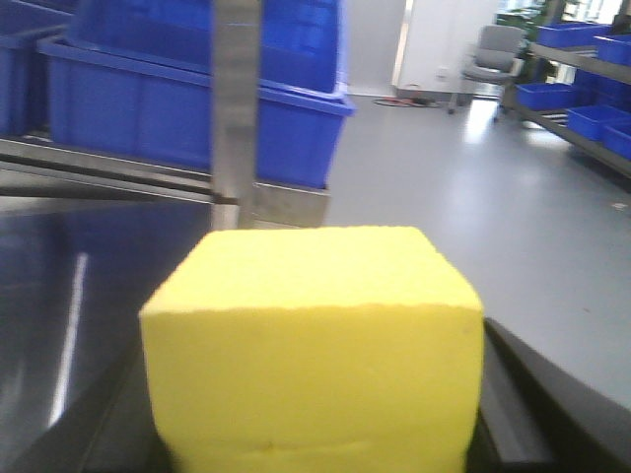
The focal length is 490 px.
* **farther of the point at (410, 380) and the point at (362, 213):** point at (362, 213)
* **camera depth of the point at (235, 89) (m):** 0.67
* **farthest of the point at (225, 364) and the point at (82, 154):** point at (82, 154)
